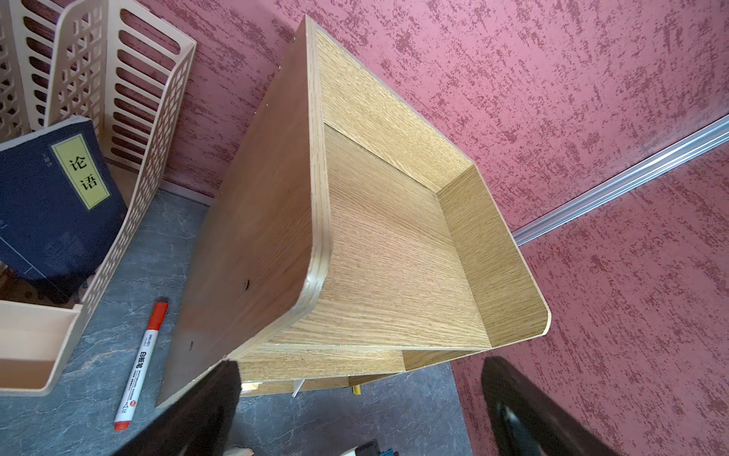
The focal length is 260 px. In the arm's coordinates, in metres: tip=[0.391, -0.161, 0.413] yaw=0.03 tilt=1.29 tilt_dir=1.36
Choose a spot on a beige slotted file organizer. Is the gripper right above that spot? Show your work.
Beige slotted file organizer: at (84, 53)
Where the gripper would land: (267, 405)
Error right in the image: about -0.238 m
Error up in the image: about 0.287 m
Image right, in the arm's axes = (cos(yaw), sin(yaw)) = (cos(0.03), sin(0.03)) = (1.000, 0.030)
Image up, in the arm's axes = (-sin(yaw), cos(yaw)) = (-0.030, 1.000)
Move = error right * image right + error up * image up = -0.238 * (1.000, 0.030) + 0.287 * (-0.030, 1.000) = (-0.247, 0.280) m
New position = tip + move = (0.391, -0.161) + (-0.247, 0.280) = (0.144, 0.119) m
Distance to move = sqrt((-0.247)^2 + 0.280^2) = 0.373 m
Lined up (within 0.02 m)? 0.373 >= 0.02, so no
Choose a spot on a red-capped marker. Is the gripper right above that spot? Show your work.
Red-capped marker: at (127, 406)
Where the gripper would land: (267, 405)
Error right in the image: about -0.050 m
Error up in the image: about 0.033 m
Image right, in the arm's axes = (cos(yaw), sin(yaw)) = (cos(0.03), sin(0.03)) = (1.000, 0.030)
Image up, in the arm's axes = (-sin(yaw), cos(yaw)) = (-0.030, 1.000)
Move = error right * image right + error up * image up = -0.050 * (1.000, 0.030) + 0.033 * (-0.030, 1.000) = (-0.051, 0.032) m
New position = tip + move = (0.391, -0.161) + (-0.051, 0.032) = (0.340, -0.129) m
Distance to move = sqrt((-0.051)^2 + 0.032^2) = 0.060 m
Lined up (within 0.02 m)? 0.060 >= 0.02, so no
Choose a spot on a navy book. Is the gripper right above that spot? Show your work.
Navy book: at (62, 203)
Where the gripper would land: (267, 405)
Error right in the image: about -0.203 m
Error up in the image: about 0.192 m
Image right, in the arm's axes = (cos(yaw), sin(yaw)) = (cos(0.03), sin(0.03)) = (1.000, 0.030)
Image up, in the arm's axes = (-sin(yaw), cos(yaw)) = (-0.030, 1.000)
Move = error right * image right + error up * image up = -0.203 * (1.000, 0.030) + 0.192 * (-0.030, 1.000) = (-0.209, 0.186) m
New position = tip + move = (0.391, -0.161) + (-0.209, 0.186) = (0.182, 0.025) m
Distance to move = sqrt((-0.209)^2 + 0.186^2) = 0.280 m
Lined up (within 0.02 m)? 0.280 >= 0.02, so no
